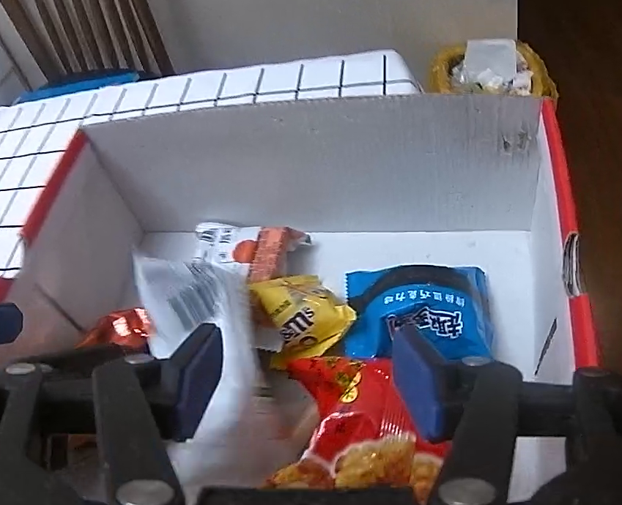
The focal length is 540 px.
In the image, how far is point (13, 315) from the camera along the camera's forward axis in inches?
8.16

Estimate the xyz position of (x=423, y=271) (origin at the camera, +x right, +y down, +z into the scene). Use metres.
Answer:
(0.058, 0.010, 0.277)

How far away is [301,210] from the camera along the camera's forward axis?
0.343m

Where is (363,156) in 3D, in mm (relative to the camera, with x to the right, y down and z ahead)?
(29, -53, 298)

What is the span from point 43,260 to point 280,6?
1.009 m

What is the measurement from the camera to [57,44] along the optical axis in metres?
1.182

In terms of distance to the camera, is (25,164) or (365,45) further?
(365,45)

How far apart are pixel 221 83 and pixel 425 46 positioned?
0.843 m

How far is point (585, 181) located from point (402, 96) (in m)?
1.182

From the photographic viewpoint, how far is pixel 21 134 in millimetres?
524

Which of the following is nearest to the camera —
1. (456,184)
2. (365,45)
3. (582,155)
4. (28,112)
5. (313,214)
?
(456,184)

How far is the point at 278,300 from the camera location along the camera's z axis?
27.8cm

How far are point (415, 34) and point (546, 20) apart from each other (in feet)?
2.820

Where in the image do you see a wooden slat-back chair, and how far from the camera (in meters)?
(78, 4), 1.087 meters

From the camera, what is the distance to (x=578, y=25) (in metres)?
1.632

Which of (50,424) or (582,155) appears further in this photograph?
(582,155)

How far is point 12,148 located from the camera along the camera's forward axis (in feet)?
1.681

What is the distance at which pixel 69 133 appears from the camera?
501 mm
